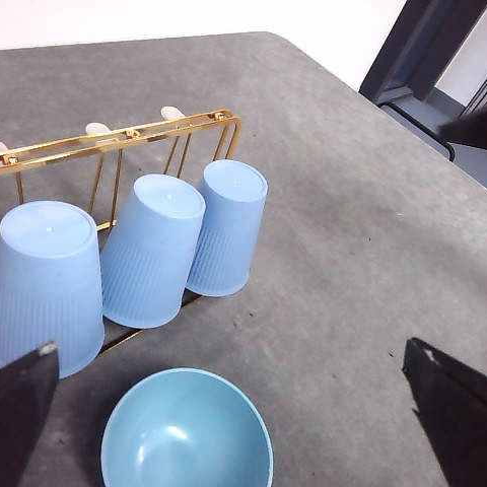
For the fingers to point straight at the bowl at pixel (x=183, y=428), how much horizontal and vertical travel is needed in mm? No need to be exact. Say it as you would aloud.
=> Left forty-one millimetres and down one hundred ninety-five millimetres.
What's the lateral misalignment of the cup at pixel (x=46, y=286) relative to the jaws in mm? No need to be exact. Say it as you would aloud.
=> Left one hundred seventeen millimetres.
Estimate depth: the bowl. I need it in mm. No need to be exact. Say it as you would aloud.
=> Three hundred sixty-seven millimetres.
